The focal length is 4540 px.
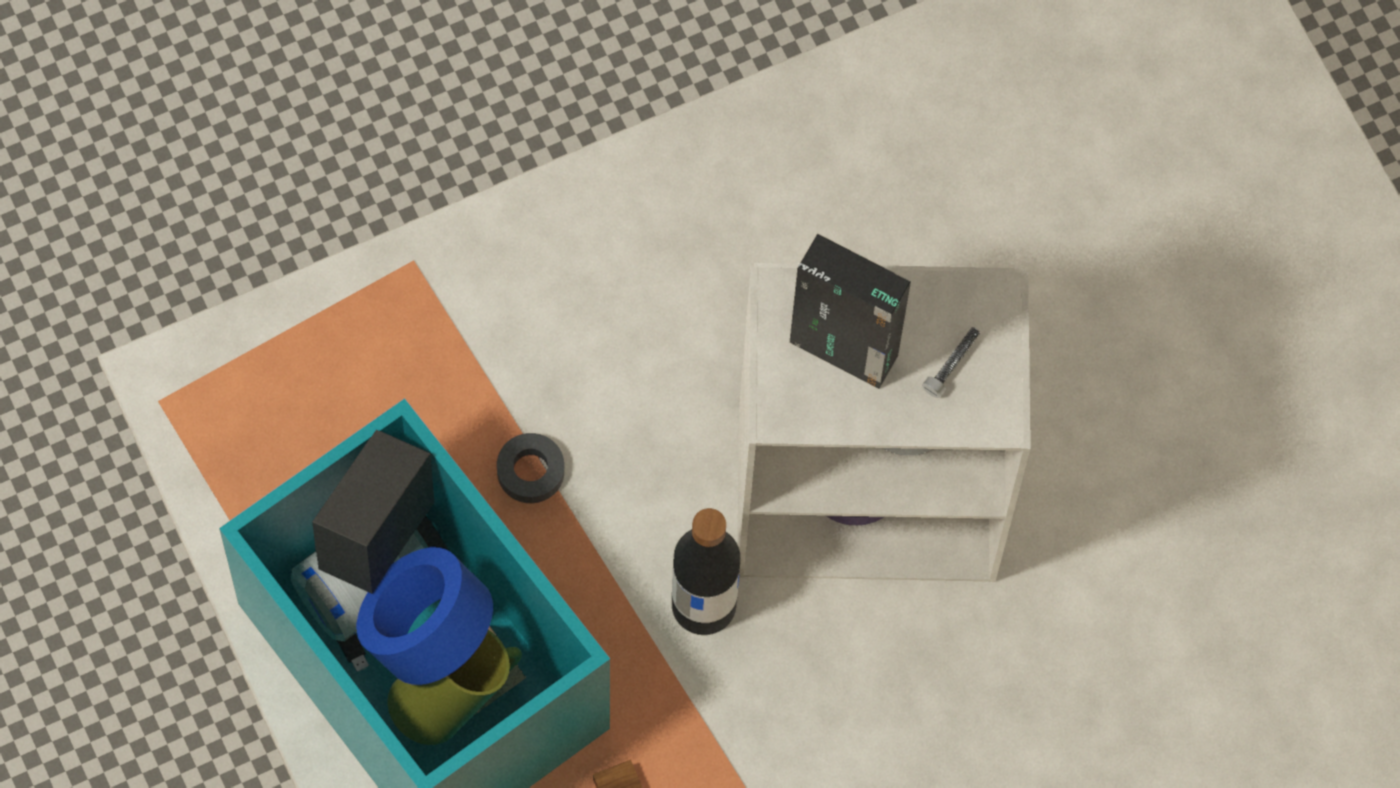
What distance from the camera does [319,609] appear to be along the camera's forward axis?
4077 millimetres

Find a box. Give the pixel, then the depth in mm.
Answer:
(848, 311), 3727 mm

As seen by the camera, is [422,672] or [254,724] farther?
[254,724]

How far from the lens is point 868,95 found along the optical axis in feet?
14.256

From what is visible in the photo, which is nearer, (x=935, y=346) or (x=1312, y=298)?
(x=935, y=346)

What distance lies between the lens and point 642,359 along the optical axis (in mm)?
4248

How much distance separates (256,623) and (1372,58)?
1.586 metres

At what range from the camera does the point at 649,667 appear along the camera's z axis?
13.587ft

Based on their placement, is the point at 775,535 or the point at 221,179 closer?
the point at 775,535

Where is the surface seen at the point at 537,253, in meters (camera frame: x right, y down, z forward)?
(-0.153, -0.133, 4.282)

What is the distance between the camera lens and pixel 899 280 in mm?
3696

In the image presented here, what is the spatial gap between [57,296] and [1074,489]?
50.27 inches

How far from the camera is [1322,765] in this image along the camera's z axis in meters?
4.125

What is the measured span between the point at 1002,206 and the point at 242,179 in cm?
103.2

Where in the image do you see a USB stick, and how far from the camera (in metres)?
[354, 652], 4.128 metres

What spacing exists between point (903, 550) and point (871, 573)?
3.7 centimetres

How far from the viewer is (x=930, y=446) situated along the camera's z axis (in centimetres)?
383.2

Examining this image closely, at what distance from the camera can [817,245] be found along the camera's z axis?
3705 millimetres

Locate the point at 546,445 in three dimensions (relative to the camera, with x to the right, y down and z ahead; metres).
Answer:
(-0.142, 0.048, 4.193)
